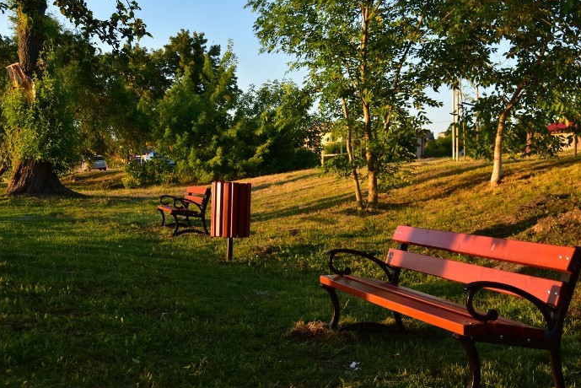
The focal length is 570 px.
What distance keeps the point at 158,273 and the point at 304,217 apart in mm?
6651

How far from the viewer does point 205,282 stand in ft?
23.3

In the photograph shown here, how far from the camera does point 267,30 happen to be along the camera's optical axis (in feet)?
41.6

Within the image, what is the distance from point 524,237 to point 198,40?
1556 inches

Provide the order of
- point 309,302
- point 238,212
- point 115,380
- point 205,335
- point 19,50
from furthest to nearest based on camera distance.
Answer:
point 19,50
point 238,212
point 309,302
point 205,335
point 115,380

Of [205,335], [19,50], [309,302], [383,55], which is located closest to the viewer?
[205,335]

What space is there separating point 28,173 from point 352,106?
14.0 m

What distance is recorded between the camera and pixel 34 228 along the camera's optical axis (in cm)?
1236

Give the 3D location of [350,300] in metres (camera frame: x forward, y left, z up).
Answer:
(6.43, -0.68, -1.20)

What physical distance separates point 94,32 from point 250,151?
24464 mm

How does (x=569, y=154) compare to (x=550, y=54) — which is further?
(x=569, y=154)

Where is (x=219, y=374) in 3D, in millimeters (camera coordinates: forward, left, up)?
(3764, 465, -1184)

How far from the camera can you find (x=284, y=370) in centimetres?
395

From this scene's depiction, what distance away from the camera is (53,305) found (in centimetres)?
510

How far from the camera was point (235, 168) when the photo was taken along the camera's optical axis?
30.6 metres

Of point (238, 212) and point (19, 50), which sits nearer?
point (238, 212)

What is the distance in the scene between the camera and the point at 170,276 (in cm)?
724

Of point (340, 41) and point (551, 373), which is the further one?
point (340, 41)

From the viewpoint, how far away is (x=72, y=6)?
6.90 m

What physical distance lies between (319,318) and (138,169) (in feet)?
93.2

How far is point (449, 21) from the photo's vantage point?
1125cm

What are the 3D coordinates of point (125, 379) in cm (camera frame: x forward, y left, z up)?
(351, 101, -114)

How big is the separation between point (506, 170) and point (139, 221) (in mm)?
9278
